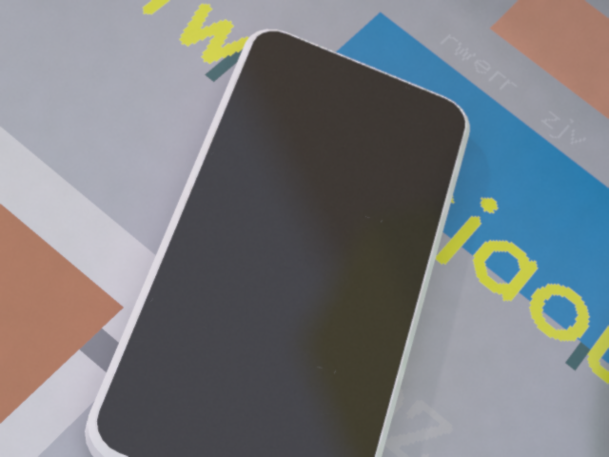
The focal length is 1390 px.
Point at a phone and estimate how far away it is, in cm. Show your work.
Position in the image: (287, 267)
Edge pixels: (165, 234), (414, 335)
Apparent size = √((414 − 165)² + (335 − 234)²) = 269 px
True size ≈ 7.2 cm
Distance from the camera = focal length × true size / apparent size = 1390 × 7.2 / 269 = 37.2 cm
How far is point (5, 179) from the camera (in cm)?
37.6
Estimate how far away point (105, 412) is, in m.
0.339
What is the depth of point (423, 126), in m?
0.415
